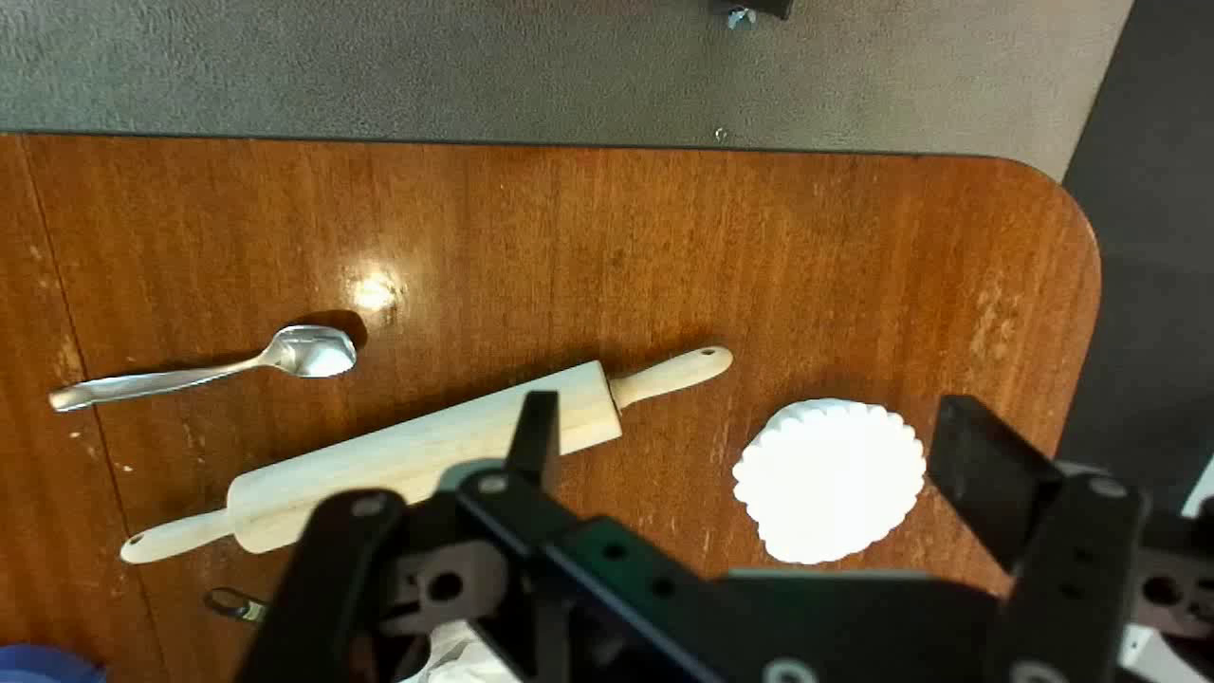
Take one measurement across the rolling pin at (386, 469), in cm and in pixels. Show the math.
Physical size ≈ 45.6 cm
Edges: (120, 556), (731, 358)
Size in pixels = √((731 - 120)² + (556 - 358)²) = 642 px
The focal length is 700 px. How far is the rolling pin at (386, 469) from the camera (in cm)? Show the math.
Distance = focal length × physical size / size in pixels = 700 × 45.6 / 642 = 49.7 cm
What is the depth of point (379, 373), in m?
0.501
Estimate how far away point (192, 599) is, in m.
0.551
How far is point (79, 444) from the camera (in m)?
0.493
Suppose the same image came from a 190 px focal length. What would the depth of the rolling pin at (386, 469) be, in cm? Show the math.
Distance = focal length × physical size / size in pixels = 190 × 45.6 / 642 = 13.5 cm
